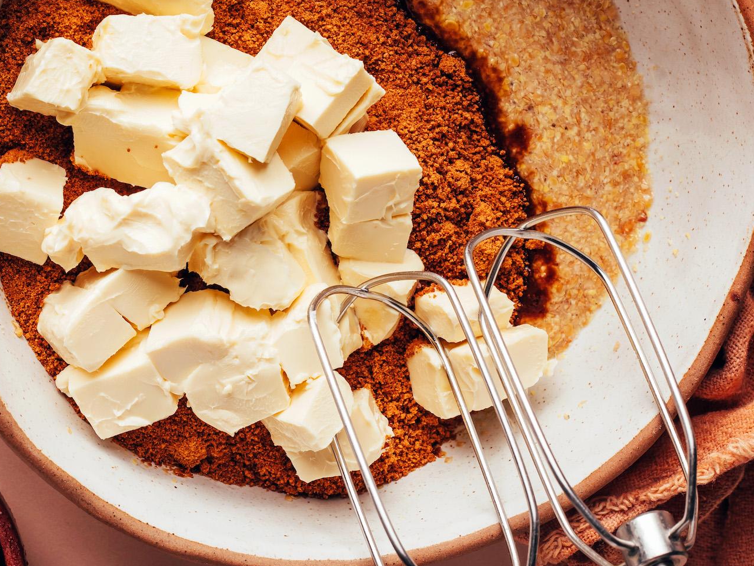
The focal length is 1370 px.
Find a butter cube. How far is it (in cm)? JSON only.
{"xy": [129, 229], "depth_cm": 35.2}
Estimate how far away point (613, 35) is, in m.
0.400
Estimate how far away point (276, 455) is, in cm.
37.9
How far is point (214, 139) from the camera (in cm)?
34.7
